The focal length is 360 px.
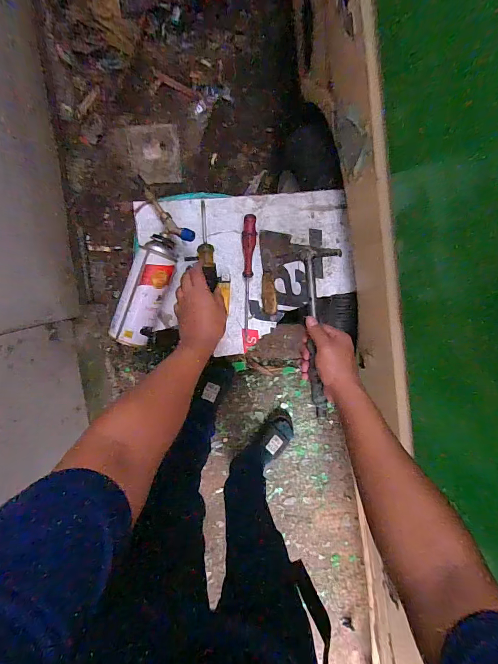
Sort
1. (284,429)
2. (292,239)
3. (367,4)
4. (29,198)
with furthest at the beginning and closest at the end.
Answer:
(284,429) → (29,198) → (292,239) → (367,4)

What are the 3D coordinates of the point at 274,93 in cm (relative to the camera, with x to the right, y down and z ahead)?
(7.2, -67.3, 100.4)

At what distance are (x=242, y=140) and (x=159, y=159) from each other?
248 millimetres

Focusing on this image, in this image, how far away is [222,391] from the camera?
1195 mm

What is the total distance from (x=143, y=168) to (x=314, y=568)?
4.900 ft

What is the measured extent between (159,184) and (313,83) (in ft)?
1.788

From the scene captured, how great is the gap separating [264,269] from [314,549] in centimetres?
115.8

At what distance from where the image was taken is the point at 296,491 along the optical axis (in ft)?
4.158

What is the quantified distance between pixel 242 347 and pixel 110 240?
0.626 metres

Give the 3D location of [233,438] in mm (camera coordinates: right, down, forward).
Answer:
(-52, 360, 1203)

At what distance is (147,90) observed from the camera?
957 mm

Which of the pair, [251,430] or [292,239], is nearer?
[292,239]

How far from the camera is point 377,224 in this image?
19.21 inches

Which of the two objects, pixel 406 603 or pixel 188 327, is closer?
pixel 406 603

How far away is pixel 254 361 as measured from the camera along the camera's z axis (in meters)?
1.170

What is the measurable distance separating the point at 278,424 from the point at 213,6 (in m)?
1.180

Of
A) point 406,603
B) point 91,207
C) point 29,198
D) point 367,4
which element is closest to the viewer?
point 406,603

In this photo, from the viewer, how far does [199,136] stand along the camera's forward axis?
101.7cm

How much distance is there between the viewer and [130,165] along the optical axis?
3.312 feet

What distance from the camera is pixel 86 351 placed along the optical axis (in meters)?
0.927

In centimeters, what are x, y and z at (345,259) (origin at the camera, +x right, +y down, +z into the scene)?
(17.6, -13.2, 65.0)

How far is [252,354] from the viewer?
3.831 feet

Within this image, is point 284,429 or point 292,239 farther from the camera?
point 284,429
